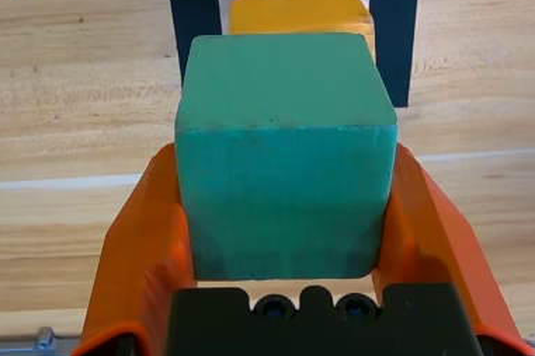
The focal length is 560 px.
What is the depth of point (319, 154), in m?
0.10
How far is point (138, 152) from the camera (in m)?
0.27
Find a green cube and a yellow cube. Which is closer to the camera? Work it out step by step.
Green cube: at (285, 153), depth: about 10.1 cm
Yellow cube: at (301, 9), depth: about 16.6 cm
Comparison: 10.1 < 16.6
Answer: green cube
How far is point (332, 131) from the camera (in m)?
0.10
